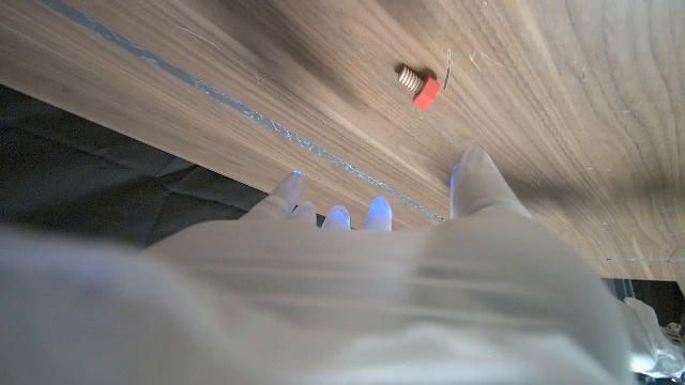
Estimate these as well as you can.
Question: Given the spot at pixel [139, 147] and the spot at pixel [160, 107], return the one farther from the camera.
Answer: spot at pixel [139, 147]

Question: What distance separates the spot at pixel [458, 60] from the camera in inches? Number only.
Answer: 7.4

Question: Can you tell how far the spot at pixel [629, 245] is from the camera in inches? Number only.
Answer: 18.3

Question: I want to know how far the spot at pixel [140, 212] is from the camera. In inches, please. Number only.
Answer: 16.4

